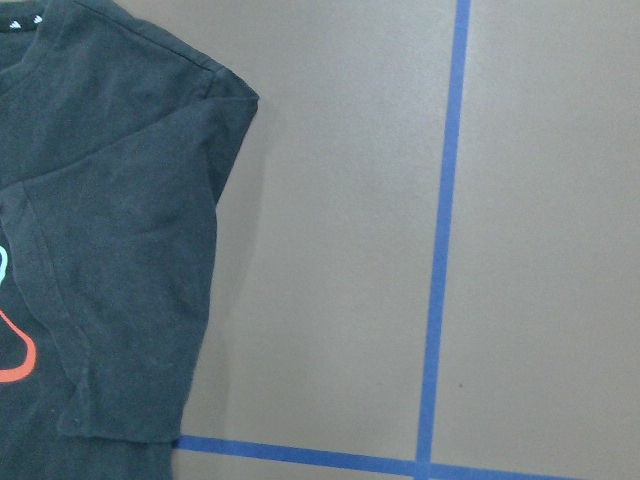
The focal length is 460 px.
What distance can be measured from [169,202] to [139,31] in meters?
0.135

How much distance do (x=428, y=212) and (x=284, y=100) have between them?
132 millimetres

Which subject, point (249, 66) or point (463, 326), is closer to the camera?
point (463, 326)

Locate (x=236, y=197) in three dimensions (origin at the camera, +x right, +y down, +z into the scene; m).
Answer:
(-0.061, -0.029, 0.332)

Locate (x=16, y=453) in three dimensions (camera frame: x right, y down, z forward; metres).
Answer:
(-0.203, 0.143, 0.306)

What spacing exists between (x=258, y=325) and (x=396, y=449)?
0.123 metres

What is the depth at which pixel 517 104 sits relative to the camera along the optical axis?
1.088 ft

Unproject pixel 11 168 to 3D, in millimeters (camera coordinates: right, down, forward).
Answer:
(-226, -51, 337)

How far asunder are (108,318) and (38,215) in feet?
0.305

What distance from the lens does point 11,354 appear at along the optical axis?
317mm

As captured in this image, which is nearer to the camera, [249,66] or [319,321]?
[319,321]

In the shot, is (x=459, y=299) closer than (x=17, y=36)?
Yes

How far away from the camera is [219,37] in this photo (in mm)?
347

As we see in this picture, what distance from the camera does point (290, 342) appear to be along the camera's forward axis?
316 mm

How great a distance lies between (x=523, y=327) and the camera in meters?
0.312

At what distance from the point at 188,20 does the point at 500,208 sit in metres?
0.269

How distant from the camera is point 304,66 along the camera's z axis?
0.341 metres

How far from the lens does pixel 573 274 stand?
0.315 meters

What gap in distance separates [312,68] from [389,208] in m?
0.118

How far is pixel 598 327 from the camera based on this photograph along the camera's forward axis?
310 mm

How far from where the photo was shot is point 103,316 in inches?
12.40
